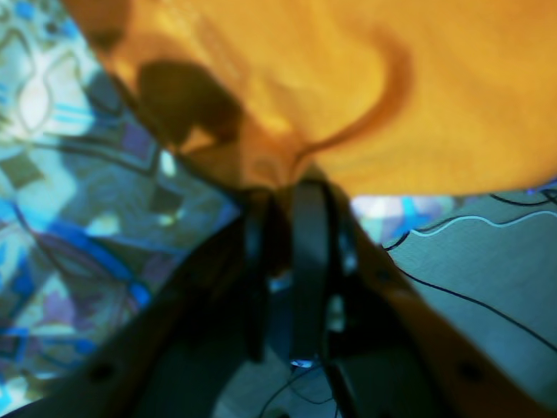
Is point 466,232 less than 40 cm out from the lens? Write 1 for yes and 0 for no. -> 0
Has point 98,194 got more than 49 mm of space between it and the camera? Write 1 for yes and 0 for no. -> 1
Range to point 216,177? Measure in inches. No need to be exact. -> About 4 in.
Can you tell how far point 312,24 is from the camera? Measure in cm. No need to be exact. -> Roughly 9 cm.
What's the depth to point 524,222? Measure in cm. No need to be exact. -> I'd say 109 cm.
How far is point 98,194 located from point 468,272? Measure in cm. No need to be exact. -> My estimate is 119 cm.
